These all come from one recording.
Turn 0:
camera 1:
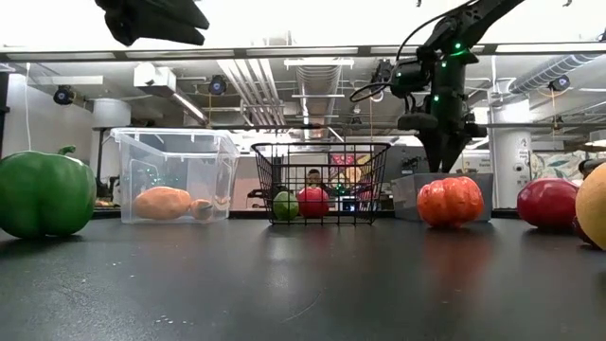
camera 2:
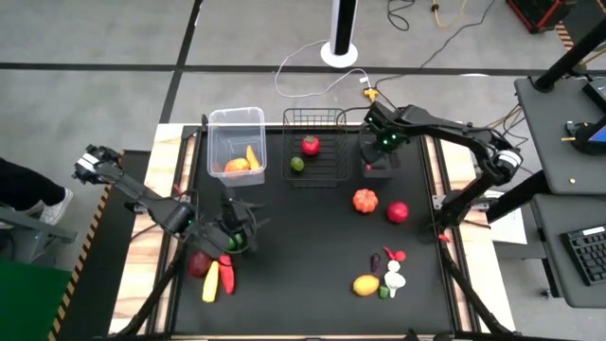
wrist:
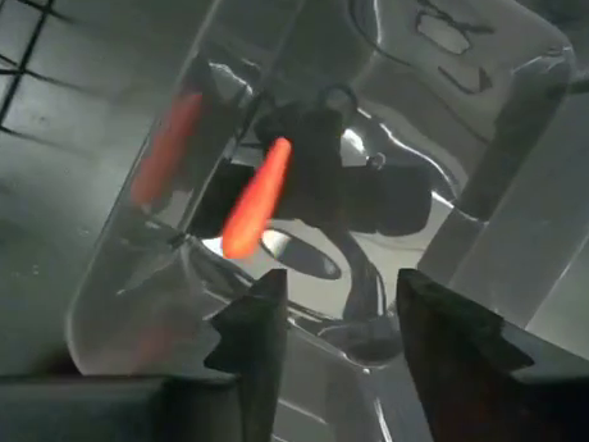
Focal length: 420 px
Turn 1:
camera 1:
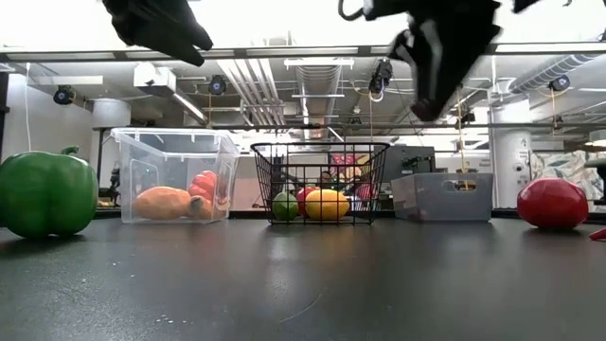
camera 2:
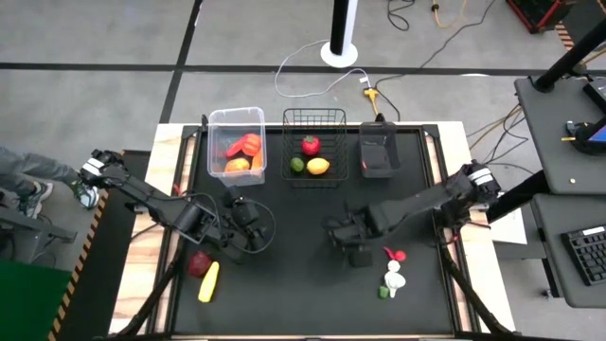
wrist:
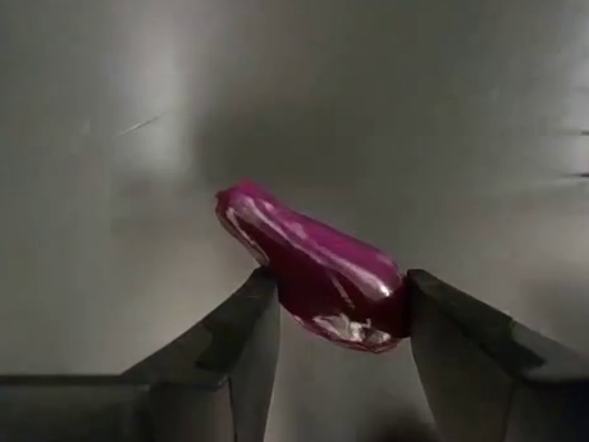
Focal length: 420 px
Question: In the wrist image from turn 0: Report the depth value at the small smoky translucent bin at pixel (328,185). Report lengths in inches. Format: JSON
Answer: {"answer_in": 7.7}

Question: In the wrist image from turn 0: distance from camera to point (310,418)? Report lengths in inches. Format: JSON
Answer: {"answer_in": 6.6}

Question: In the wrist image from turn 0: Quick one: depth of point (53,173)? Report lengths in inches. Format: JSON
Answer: {"answer_in": 7.9}

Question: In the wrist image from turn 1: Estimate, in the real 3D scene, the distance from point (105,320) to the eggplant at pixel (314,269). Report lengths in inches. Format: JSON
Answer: {"answer_in": 6.5}

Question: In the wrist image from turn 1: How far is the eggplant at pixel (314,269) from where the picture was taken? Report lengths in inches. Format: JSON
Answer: {"answer_in": 3.9}

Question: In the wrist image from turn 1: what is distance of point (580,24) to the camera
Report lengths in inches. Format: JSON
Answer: {"answer_in": 9.1}

